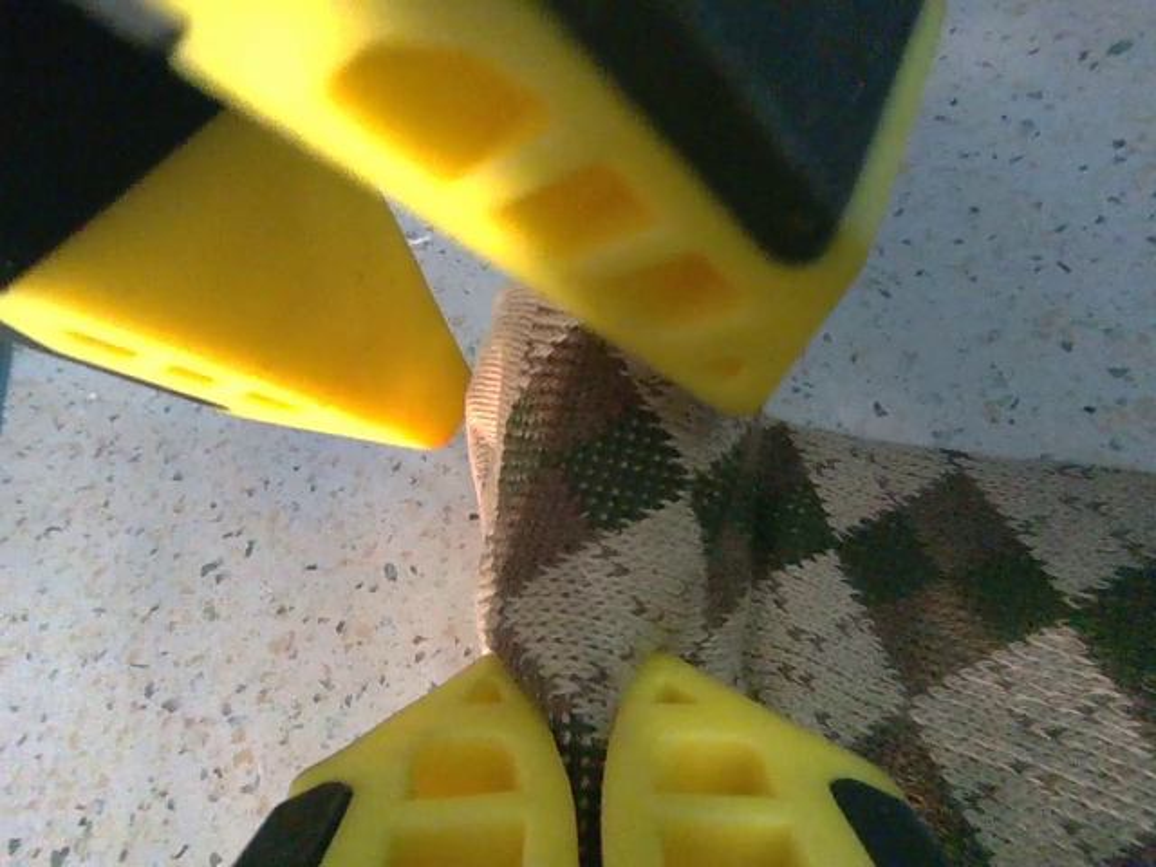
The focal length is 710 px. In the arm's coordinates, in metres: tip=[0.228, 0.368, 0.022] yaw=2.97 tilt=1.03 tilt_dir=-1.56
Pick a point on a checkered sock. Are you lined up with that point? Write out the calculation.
Checkered sock: pixel (723, 542)
Spot straight below the gripper: (591, 703)
Offset right in the image ≈ 0.019 m
Offset up in the image ≈ 0.021 m
Image right, in the arm's axes = (cos(yaw), sin(yaw)) = (cos(2.97), sin(2.97)) = (-0.985, 0.171)
Image up, in the arm's axes = (-sin(yaw), cos(yaw)) = (-0.171, -0.985)
Move = offset right * image right + offset up * image up = 0.019 * (-0.985, 0.171) + 0.021 * (-0.171, -0.985) = (-0.022, -0.017) m
Target = tip + move = (0.228, 0.368) + (-0.022, -0.017) = (0.206, 0.351) m
Length of the move = sqrt((-0.022)^2 + (-0.017)^2) = 0.028 m
Lined up (within 0.02 m)? 0.028 >= 0.02, so no
